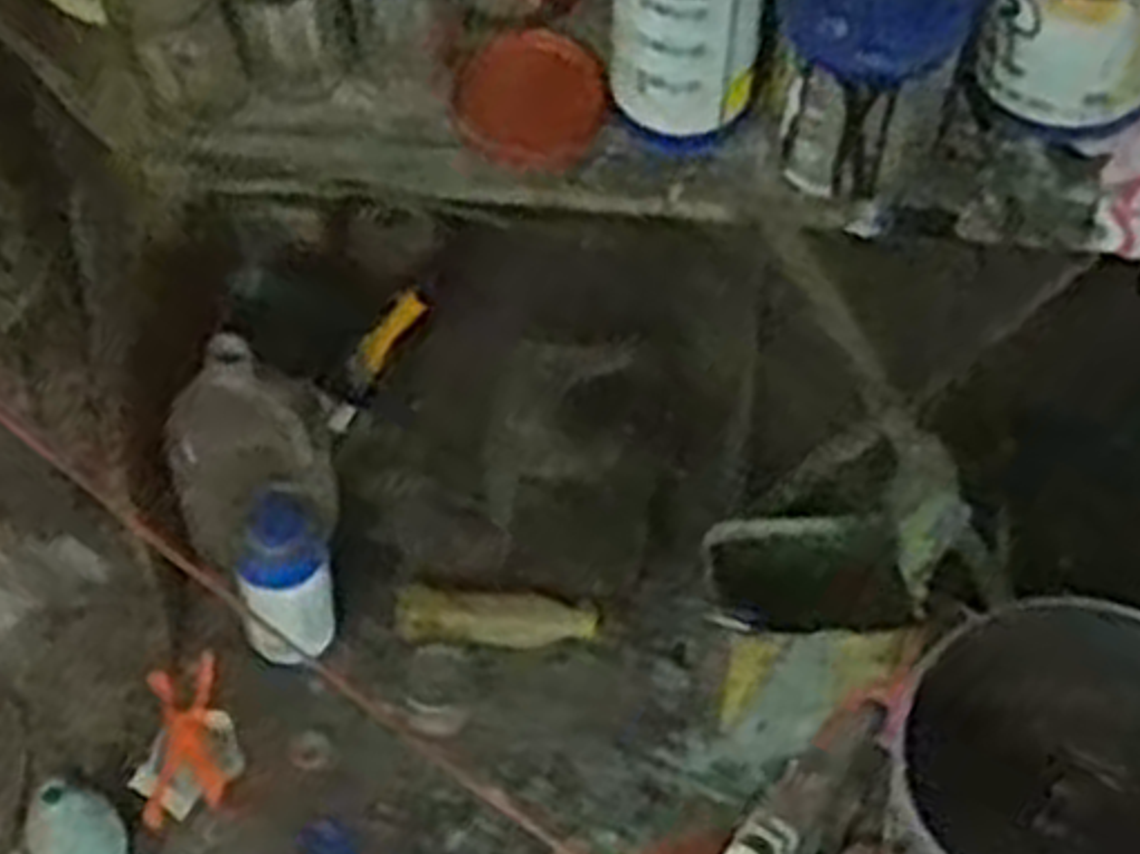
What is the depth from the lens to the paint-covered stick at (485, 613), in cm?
167.7
